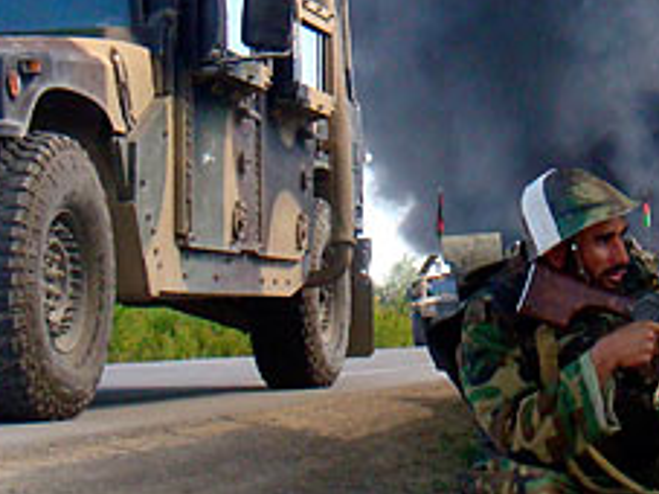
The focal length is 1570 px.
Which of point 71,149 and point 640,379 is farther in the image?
point 71,149

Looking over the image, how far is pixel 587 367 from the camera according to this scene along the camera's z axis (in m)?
3.30

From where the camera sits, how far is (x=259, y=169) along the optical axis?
7.43m

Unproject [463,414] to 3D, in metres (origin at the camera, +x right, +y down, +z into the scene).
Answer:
(0.58, 0.72, 6.89)

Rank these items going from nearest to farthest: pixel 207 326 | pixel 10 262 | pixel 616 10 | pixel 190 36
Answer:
pixel 10 262, pixel 190 36, pixel 207 326, pixel 616 10

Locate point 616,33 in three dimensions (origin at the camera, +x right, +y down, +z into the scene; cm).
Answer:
(669, -496, 3607)

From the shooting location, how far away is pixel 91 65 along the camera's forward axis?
19.1ft

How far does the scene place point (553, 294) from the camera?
348cm

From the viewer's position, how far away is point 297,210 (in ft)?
26.2

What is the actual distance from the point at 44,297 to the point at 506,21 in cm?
3252

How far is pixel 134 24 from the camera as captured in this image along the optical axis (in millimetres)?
6408

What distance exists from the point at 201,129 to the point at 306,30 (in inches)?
52.2

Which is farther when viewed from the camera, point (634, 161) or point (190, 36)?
point (634, 161)

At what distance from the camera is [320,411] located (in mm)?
6616

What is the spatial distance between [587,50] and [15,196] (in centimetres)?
3219

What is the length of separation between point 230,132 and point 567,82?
3088 cm

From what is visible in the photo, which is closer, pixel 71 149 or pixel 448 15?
pixel 71 149

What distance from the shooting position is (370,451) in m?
5.75

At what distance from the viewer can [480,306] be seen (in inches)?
145

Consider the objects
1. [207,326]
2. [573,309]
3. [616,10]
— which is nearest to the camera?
[573,309]

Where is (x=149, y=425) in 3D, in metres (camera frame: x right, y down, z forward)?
(-0.61, 0.61, 5.57)

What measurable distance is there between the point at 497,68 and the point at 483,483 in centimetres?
3430

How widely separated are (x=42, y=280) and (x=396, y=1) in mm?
32022
